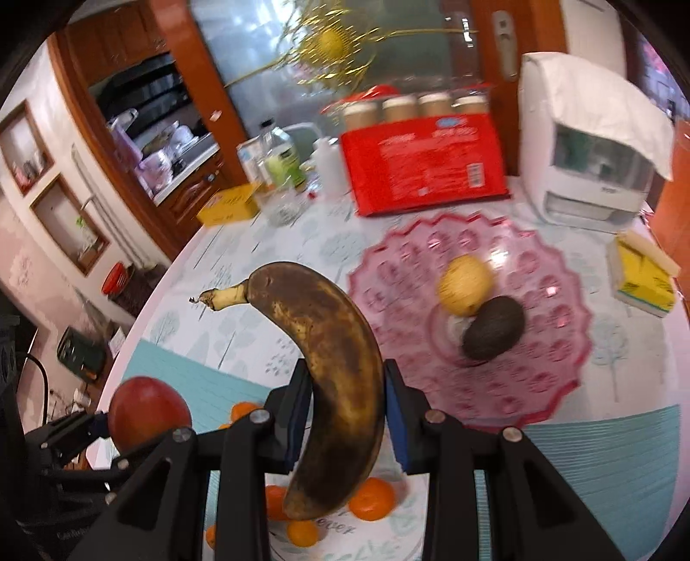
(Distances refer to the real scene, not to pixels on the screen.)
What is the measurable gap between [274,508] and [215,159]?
1.831 metres

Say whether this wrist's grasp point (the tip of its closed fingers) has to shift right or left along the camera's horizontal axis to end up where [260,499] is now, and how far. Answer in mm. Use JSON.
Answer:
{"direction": "left", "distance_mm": 22}

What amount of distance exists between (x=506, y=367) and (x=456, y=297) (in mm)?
98

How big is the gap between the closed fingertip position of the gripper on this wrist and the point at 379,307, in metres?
0.176

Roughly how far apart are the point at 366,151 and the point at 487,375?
0.366 m

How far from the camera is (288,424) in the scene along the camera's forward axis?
75 millimetres

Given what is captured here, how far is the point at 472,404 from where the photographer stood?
208 mm

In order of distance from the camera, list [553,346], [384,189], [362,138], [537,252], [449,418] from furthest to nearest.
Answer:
[384,189], [362,138], [537,252], [553,346], [449,418]

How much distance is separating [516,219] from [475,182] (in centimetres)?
9.9

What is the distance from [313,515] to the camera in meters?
0.082

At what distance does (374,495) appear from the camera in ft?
0.604

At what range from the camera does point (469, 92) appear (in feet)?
1.038

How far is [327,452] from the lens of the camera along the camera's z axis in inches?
3.55

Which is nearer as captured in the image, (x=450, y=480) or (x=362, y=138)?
(x=450, y=480)

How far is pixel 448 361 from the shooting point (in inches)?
10.83

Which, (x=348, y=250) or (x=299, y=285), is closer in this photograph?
(x=299, y=285)

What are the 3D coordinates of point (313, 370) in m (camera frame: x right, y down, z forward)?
(-0.013, 0.030, 0.104)

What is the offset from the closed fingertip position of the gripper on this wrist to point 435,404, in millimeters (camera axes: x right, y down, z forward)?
(79, 59, 83)

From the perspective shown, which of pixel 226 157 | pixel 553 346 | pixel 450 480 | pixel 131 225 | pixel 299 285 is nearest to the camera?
pixel 450 480

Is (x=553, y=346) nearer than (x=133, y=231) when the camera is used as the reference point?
Yes

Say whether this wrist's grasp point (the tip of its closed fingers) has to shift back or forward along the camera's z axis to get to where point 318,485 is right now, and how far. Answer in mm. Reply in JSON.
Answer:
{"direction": "back", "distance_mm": 44}

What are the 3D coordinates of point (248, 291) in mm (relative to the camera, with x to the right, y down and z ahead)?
(-52, -3, 134)

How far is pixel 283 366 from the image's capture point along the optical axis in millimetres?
328

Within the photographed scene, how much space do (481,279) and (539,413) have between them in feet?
0.490

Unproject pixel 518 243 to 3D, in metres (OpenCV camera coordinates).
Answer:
(0.222, -0.070, 0.283)

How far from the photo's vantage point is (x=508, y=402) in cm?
19.3

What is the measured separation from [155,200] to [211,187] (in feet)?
1.488
